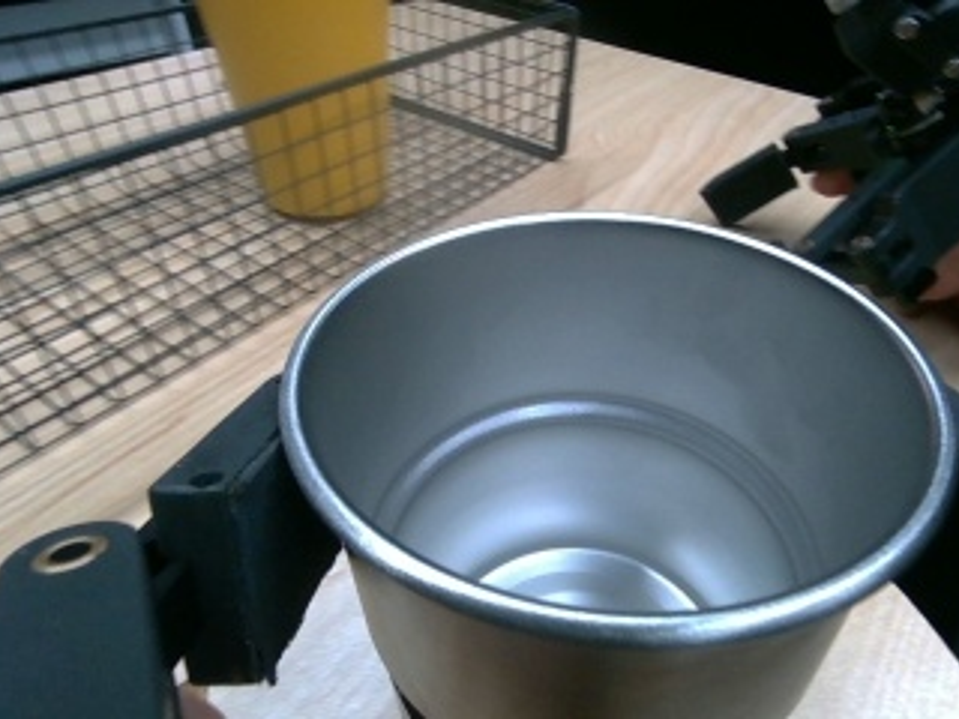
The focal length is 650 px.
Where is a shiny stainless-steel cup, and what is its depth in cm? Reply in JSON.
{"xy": [621, 426], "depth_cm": 12.4}
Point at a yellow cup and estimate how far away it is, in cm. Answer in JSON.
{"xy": [289, 43], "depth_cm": 24.4}
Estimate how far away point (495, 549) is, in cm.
13.3
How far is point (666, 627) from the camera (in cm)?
5.0
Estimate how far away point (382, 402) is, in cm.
9.3
